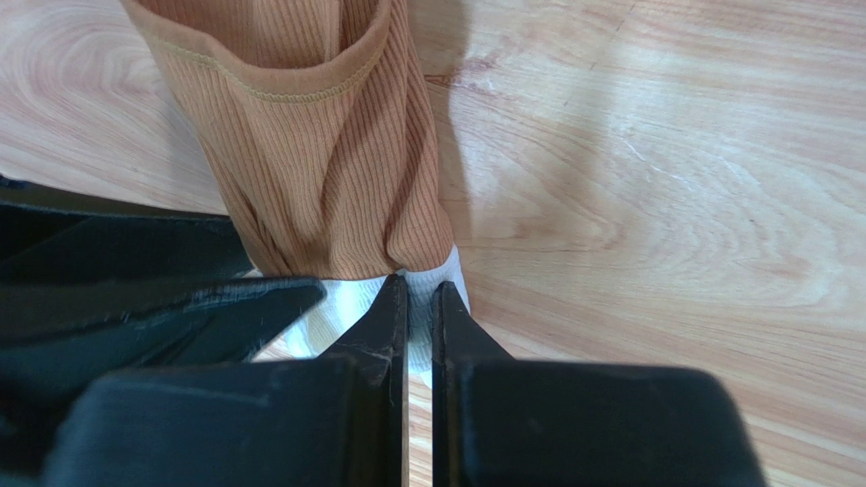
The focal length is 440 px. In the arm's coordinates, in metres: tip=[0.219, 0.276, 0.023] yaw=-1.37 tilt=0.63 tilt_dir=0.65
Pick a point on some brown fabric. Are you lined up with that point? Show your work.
Brown fabric: pixel (293, 73)
Spot straight below the gripper: (436, 277)
Gap right in the image ~ -0.028 m
Gap up in the image ~ 0.070 m
Image right, in the arm's axes = (cos(yaw), sin(yaw)) = (cos(-1.37), sin(-1.37)) = (0.199, -0.980)
Image up, in the arm's axes = (-sin(yaw), cos(yaw)) = (0.980, 0.199)
Move = gap right * image right + gap up * image up = -0.028 * (0.199, -0.980) + 0.070 * (0.980, 0.199) = (0.063, 0.041) m
Target = tip + move = (0.219, 0.276) + (0.063, 0.041) = (0.282, 0.317) m
Length of the move = sqrt(0.063**2 + 0.041**2) = 0.075 m
Lined up (within 0.02 m)? 0.075 >= 0.02, so no
